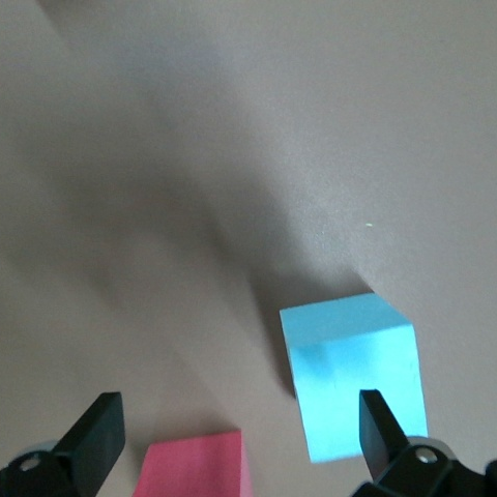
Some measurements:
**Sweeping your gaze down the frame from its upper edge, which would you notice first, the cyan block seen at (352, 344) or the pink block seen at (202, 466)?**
The cyan block.

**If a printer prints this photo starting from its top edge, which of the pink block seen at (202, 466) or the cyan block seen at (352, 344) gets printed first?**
The cyan block.

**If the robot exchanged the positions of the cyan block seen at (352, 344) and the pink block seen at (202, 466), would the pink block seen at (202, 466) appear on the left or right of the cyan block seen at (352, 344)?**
Right.

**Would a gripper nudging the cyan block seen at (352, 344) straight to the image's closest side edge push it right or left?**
Right.

